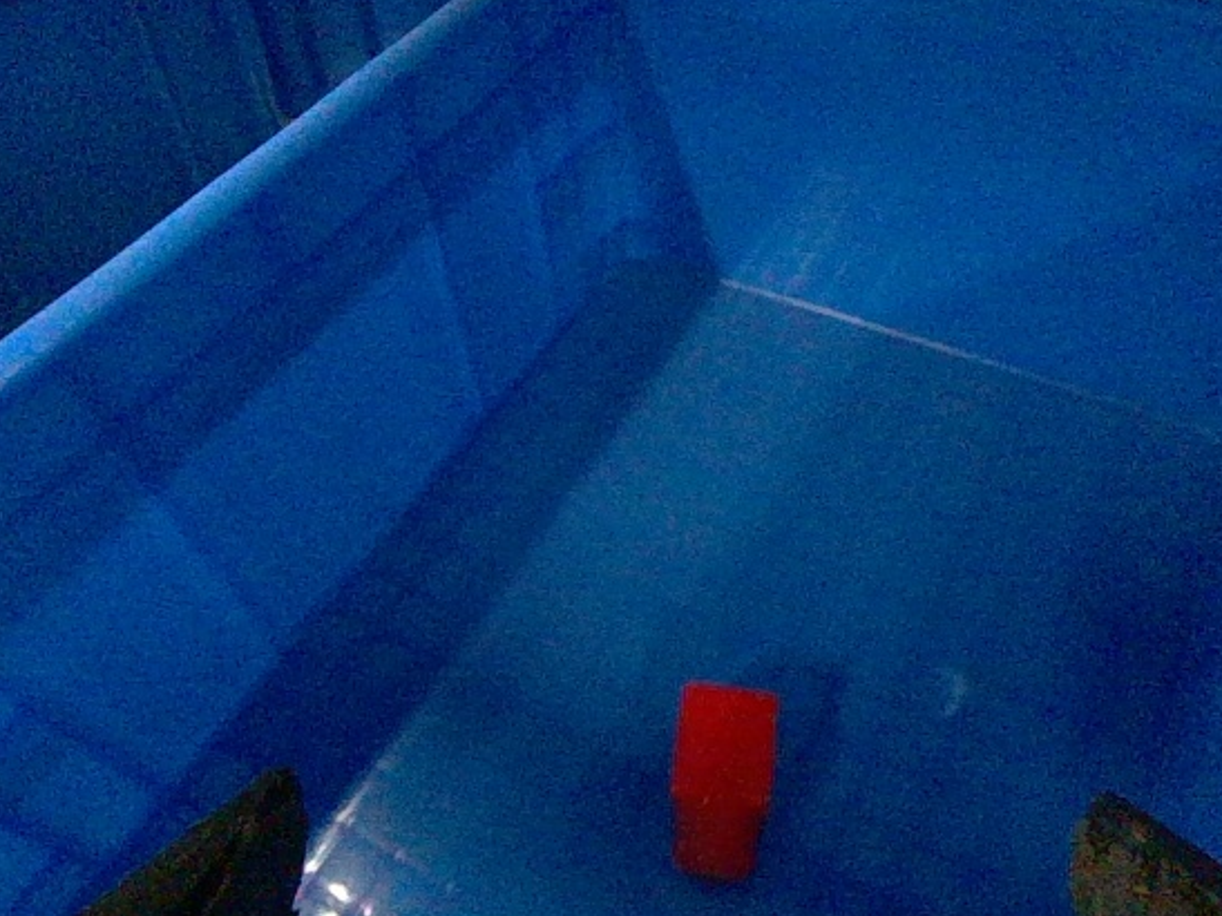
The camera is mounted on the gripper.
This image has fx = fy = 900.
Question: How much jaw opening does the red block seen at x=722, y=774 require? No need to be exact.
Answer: I'd put it at 28mm.

